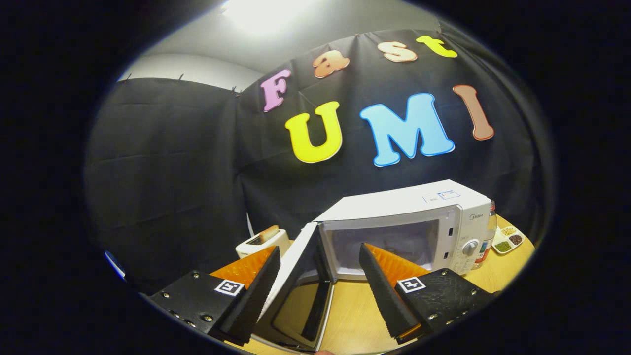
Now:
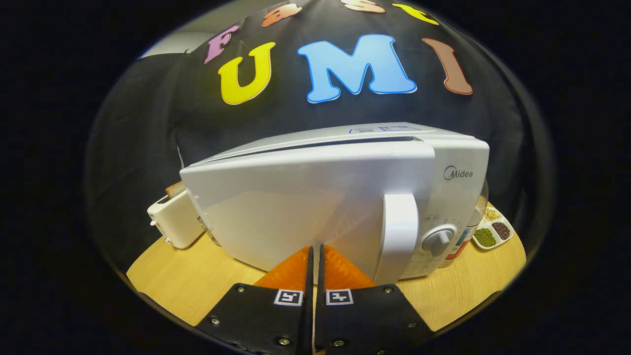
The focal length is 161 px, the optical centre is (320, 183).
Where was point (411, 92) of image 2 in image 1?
[451, 150]
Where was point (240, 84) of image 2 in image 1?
[313, 143]
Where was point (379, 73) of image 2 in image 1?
[427, 137]
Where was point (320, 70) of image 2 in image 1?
[382, 136]
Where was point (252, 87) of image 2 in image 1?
[325, 148]
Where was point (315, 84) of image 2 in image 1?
[379, 149]
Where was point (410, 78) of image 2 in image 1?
[449, 137]
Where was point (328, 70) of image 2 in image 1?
[388, 136]
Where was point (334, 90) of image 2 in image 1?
[395, 155]
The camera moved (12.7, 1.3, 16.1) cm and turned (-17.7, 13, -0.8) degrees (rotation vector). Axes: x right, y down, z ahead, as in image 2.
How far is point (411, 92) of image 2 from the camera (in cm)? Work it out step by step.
In image 1: (451, 150)
Lens distortion: too large to triangulate
Depth ~ 34.0 cm
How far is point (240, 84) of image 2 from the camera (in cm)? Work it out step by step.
In image 1: (313, 143)
Lens distortion: too large to triangulate
Depth ~ 47.1 cm
